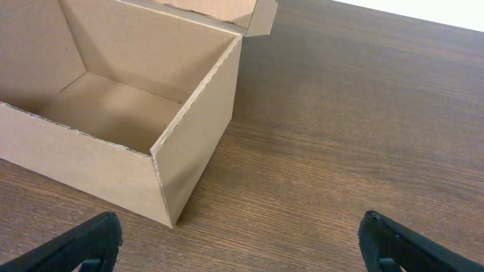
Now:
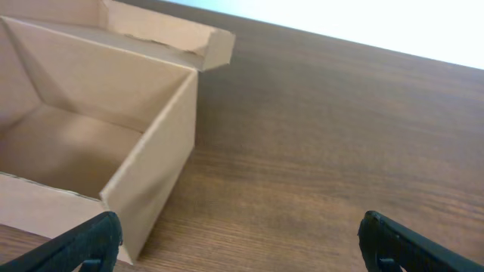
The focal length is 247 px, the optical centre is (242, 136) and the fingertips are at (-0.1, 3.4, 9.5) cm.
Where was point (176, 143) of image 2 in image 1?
[218, 109]
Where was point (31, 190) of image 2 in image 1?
[84, 142]
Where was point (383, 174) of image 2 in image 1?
[434, 159]
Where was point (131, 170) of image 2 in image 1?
[178, 129]
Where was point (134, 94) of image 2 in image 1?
[175, 62]
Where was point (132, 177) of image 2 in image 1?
[178, 137]
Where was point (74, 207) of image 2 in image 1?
[124, 162]
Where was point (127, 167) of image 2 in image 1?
[174, 125]
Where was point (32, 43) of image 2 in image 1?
[79, 8]
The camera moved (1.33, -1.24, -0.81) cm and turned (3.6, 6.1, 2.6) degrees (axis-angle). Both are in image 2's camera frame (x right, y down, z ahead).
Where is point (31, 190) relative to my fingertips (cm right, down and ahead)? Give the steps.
Same point in image 1: (84, 142)
Lens distortion: small
Corrected for the turn = (84, 142) rotated by (-3.6, -6.1, -2.6) degrees = (44, 167)
Disparity in y = 167 − 190 = -23 px
Pixels from centre = 167 − 136 = 31 px
Depth = (focal length × move down − pixels from centre × move ahead) / disparity = (247 × (-1.24) − 31 × (-0.81)) / (-23) = (-306.28 − (-25.11)) / (-23) = -281.17 / (-23) = 12.2 cm
Right of the camera ≈ -10.6 cm
Down from the camera ≈ 2.7 cm
From the fingertips = (right, down, depth) − fingertips = (-10.6, 2.7, 12.2) − (-0.1, 3.4, 9.5) = (-10.5, -0.7, 2.7) cm
Is that point where the fingertips would close? no
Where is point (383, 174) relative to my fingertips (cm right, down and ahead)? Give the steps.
Same point in image 1: (434, 159)
Lens distortion: small, but the shift is too small to rely on once the turn is undone
Depth by eye ≈ 29.7 cm
Right of the camera ≈ 17.1 cm
Down from the camera ≈ 4.7 cm
From the fingertips = (right, down, depth) − fingertips = (17.1, 4.7, 29.7) − (-0.1, 3.4, 9.5) = (17.2, 1.3, 20.2) cm
Is that point where the fingertips would close? no
